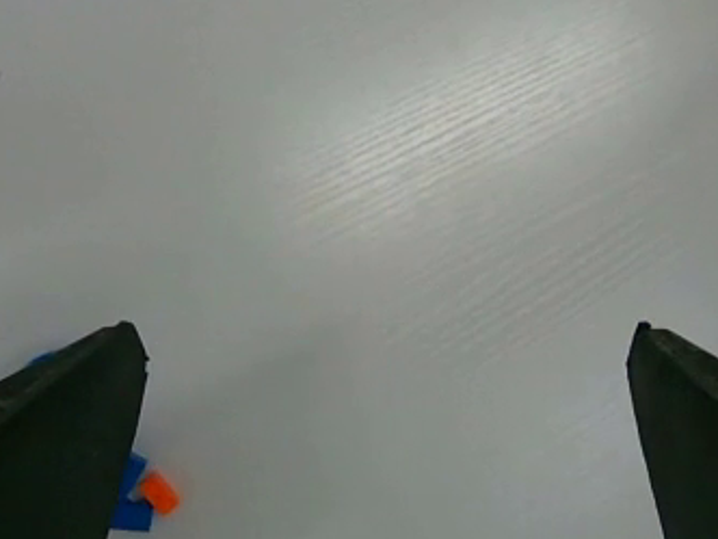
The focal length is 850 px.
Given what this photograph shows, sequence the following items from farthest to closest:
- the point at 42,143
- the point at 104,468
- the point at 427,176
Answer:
the point at 427,176 → the point at 42,143 → the point at 104,468

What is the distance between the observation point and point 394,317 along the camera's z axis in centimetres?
36.9

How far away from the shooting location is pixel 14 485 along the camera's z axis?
108 millimetres

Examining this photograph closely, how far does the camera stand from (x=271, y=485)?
14.32 inches

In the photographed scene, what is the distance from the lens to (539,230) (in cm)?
37.8

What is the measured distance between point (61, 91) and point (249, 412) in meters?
0.151

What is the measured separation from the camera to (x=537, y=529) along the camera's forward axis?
15.02 inches

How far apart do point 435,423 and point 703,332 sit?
0.136 m

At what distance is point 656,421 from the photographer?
0.132 m

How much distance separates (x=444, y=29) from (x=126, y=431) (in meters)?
0.270

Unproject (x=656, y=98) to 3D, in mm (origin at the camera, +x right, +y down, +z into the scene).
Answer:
(139, -80, 385)

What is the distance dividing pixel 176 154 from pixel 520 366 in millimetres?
175

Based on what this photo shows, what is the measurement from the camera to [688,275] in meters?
0.389

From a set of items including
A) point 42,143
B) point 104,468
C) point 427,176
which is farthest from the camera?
point 427,176

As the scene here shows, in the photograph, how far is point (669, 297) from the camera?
0.388 metres

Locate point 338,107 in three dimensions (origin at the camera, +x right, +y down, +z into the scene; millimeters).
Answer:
(-8, -70, 364)

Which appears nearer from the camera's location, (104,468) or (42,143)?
(104,468)

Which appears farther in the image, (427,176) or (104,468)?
(427,176)

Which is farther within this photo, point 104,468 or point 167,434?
point 167,434

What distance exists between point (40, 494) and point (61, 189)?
25.4 cm

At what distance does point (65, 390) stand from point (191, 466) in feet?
0.807

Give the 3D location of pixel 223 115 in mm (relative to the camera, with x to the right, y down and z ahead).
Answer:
(-56, -64, 357)

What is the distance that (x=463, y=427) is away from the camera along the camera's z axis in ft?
1.231
